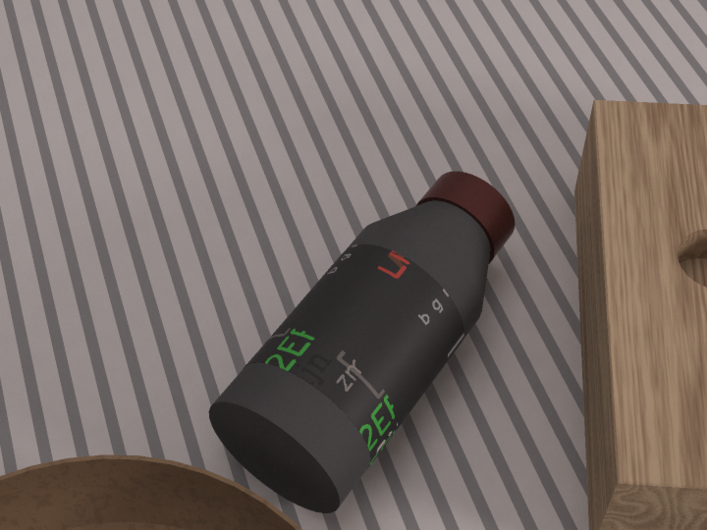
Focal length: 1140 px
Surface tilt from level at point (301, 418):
18°
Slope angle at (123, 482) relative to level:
79°
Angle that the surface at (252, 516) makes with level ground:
80°
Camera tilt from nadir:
37°
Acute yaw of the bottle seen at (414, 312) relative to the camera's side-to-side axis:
56°
